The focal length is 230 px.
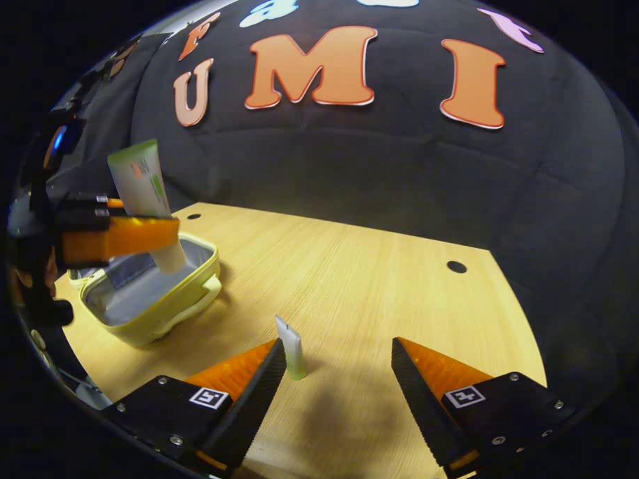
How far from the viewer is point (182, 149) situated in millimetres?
680

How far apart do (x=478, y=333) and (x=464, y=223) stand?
13.52 inches

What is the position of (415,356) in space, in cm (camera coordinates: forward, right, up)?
(10.8, 5.7, -7.9)

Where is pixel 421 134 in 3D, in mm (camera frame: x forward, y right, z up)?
(422, 226, 275)

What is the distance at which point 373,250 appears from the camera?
52.4 cm

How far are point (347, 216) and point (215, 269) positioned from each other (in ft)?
1.315

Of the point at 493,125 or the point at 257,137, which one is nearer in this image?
the point at 493,125

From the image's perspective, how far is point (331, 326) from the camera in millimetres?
322

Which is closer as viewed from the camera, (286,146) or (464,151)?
(464,151)

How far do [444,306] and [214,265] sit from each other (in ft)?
1.377

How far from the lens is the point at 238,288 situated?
397 millimetres

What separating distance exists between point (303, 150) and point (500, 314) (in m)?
0.637

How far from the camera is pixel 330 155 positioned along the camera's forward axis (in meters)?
0.539

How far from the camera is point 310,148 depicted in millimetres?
545

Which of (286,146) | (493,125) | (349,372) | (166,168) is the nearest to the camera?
(349,372)

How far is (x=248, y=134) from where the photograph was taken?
576 millimetres

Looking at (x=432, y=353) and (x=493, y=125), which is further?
(x=493, y=125)

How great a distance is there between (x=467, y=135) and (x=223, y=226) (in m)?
0.715

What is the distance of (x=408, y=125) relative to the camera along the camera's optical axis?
0.421 metres

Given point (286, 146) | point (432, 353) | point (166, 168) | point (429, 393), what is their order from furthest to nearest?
point (166, 168) > point (286, 146) > point (432, 353) > point (429, 393)

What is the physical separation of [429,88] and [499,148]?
8.87 inches

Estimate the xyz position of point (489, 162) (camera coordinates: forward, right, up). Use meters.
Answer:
(0.386, 0.393, 0.212)

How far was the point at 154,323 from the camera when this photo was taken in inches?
9.25
